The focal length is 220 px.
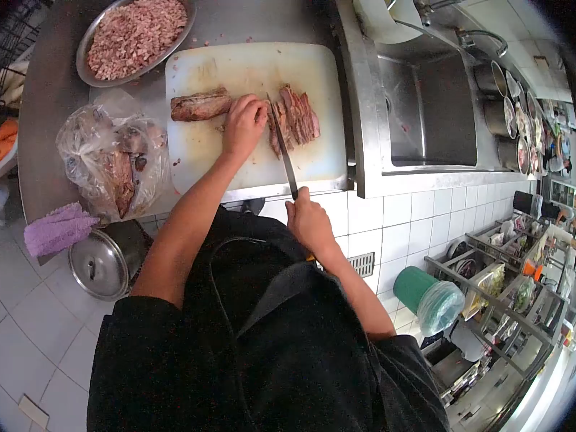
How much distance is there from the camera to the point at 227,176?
1.240 feet

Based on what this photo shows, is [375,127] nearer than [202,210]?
No

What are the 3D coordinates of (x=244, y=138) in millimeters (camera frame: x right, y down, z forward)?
(-79, -143, 384)

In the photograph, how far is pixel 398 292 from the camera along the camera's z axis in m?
1.775

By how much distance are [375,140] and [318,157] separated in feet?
0.458

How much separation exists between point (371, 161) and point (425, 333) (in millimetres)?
1509

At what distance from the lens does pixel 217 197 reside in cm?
36.2

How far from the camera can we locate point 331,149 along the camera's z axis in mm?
502

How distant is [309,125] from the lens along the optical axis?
449mm

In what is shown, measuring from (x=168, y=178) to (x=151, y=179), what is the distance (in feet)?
0.159

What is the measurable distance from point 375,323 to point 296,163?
362mm

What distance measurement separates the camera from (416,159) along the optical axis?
84.1 cm

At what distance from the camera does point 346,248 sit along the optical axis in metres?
1.504

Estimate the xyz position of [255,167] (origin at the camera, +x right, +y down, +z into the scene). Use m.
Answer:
(-0.069, -0.103, 0.460)

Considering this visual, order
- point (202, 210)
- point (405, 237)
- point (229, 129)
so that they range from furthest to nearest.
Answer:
point (405, 237) → point (229, 129) → point (202, 210)

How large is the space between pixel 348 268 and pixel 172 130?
0.447m

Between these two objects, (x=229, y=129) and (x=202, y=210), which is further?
(x=229, y=129)

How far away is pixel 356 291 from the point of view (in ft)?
1.165

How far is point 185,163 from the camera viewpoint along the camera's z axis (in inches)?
16.70

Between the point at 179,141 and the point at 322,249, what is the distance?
1.190ft

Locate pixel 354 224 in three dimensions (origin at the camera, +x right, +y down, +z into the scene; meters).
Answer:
(0.450, 0.057, 1.461)

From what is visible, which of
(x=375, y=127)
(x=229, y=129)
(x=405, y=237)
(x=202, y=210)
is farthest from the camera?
(x=405, y=237)

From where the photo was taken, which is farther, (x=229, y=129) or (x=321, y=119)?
(x=321, y=119)
